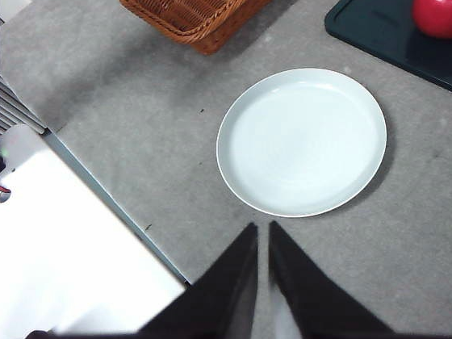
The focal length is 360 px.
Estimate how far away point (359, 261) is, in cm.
33.7
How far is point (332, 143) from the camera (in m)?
0.397
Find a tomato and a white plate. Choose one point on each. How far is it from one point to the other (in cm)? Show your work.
Tomato: pixel (451, 0), depth ≈ 37.2 cm
White plate: pixel (302, 137), depth ≈ 41.0 cm
Gap across the image ≈ 20.3 cm
Depth gap = 41.0 - 37.2 = 3.8 cm
Distance = √(gap across the image² + depth gap²) = √(20.3² + 3.8²) = 20.7 cm
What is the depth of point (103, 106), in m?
0.519
